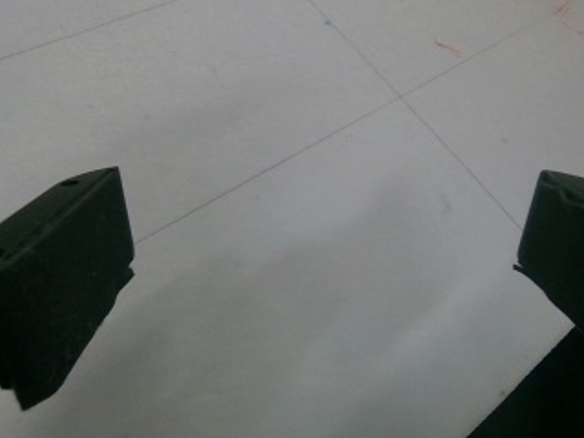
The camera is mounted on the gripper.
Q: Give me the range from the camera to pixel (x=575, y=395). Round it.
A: 5 inches
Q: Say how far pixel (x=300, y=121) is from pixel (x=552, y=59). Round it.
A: 5 inches
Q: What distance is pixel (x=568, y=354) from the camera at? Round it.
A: 5 inches
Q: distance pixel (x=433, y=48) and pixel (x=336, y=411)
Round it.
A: 6 inches
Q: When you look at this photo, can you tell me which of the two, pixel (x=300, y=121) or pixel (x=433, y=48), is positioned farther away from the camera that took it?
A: pixel (x=433, y=48)
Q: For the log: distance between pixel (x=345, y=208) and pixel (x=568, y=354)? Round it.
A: 4 inches
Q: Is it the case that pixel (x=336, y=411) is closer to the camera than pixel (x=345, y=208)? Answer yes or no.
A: yes
